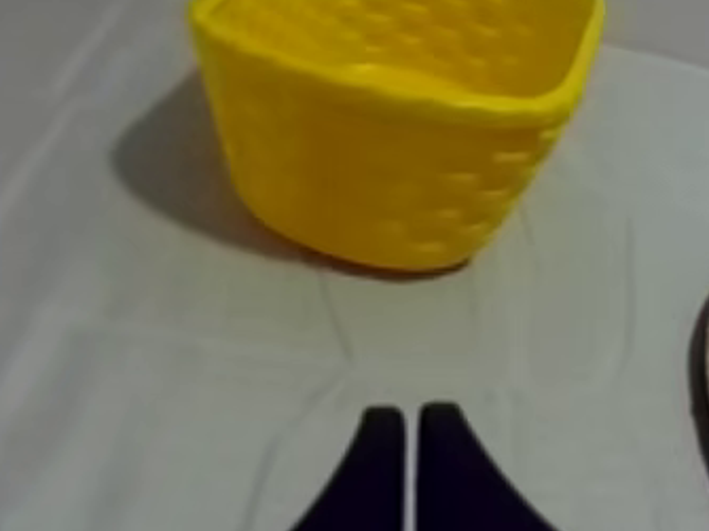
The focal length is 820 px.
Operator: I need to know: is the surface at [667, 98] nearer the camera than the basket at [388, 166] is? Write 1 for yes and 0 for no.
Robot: 0
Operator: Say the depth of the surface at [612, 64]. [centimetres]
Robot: 64.7 cm
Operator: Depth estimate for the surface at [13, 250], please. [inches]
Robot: 15.9 in
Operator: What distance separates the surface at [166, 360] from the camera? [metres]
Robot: 0.365 m
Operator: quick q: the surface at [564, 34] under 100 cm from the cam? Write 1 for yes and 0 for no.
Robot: 1
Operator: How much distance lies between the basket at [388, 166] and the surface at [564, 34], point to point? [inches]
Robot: 7.2 in
